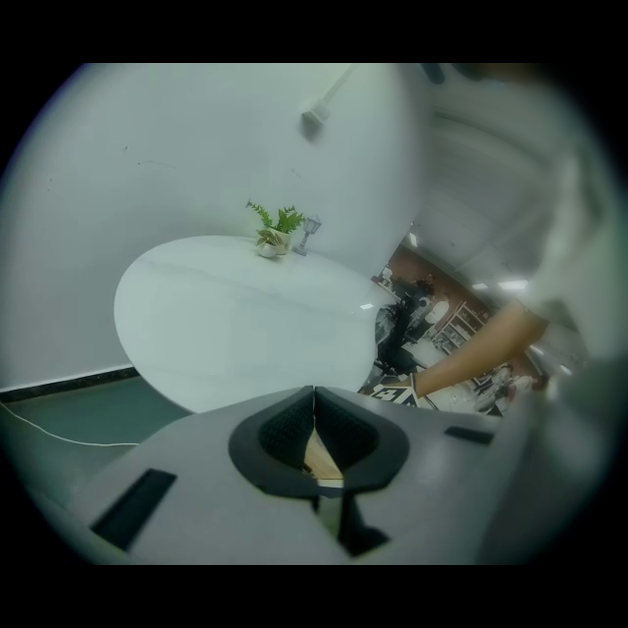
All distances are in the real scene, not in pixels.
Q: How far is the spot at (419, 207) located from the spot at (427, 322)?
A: Around 2587 millimeters, point to point.
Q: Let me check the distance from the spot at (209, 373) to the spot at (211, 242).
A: roughly 400 millimeters
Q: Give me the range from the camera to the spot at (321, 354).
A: Its depth is about 210 millimeters.
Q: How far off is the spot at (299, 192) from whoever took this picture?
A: The spot at (299, 192) sits about 551 millimeters away.
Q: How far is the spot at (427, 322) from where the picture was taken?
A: That's 3011 millimeters.
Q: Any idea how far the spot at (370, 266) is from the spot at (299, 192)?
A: I get 1314 millimeters.
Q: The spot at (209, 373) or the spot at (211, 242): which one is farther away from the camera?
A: That would be the spot at (211, 242).
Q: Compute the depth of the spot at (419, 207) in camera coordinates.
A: Its depth is about 1479 millimeters.
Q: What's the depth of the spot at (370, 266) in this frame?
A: Depth: 1638 millimeters.
